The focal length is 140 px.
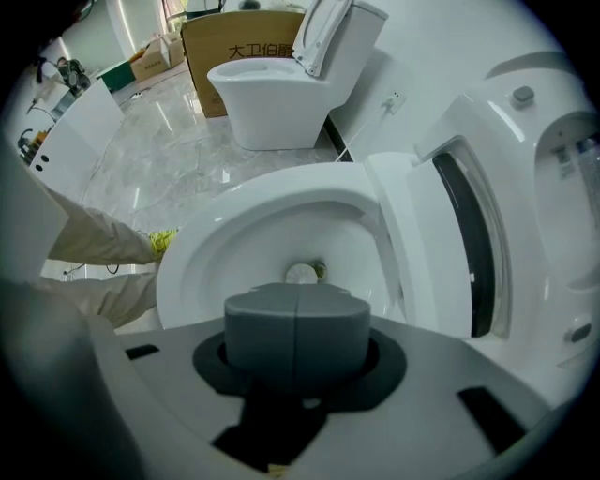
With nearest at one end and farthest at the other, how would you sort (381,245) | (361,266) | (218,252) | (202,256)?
1. (202,256)
2. (218,252)
3. (381,245)
4. (361,266)

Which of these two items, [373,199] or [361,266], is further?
[361,266]

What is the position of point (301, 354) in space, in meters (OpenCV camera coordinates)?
(0.002, 0.056, 0.056)

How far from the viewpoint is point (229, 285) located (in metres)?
0.242

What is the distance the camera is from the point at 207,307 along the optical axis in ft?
0.608

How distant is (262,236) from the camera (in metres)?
0.279

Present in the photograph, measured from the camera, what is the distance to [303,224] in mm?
307

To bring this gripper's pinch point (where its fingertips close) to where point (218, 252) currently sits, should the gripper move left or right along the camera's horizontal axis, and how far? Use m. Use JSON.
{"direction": "left", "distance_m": 0.116}

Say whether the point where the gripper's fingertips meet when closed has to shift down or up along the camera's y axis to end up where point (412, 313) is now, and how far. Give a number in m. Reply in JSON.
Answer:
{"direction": "down", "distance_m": 0.072}

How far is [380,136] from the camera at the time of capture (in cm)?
45.9

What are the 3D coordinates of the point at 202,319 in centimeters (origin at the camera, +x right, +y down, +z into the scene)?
(-13.9, 12.0, 16.5)

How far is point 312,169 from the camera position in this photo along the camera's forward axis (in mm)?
223

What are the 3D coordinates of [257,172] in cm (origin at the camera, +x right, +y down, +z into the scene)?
(-20.2, -32.2, 65.5)

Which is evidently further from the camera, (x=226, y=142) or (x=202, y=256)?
(x=226, y=142)

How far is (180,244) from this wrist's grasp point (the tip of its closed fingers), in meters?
0.167

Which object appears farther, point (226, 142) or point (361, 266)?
point (226, 142)

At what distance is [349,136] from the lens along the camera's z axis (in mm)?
635

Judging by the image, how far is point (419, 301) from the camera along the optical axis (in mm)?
169

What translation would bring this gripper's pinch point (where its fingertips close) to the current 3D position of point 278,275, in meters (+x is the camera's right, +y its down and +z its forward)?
(-0.043, 0.048, 0.256)

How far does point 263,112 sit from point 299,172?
0.495m

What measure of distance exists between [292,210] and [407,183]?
21.2 centimetres

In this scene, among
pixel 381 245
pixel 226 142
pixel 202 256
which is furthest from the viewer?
pixel 226 142

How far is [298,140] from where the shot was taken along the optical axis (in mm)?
663

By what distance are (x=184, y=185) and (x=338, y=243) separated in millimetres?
761

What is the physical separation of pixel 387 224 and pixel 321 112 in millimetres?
601

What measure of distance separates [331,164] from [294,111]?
1.562 ft

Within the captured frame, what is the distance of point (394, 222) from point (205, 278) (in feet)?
1.023
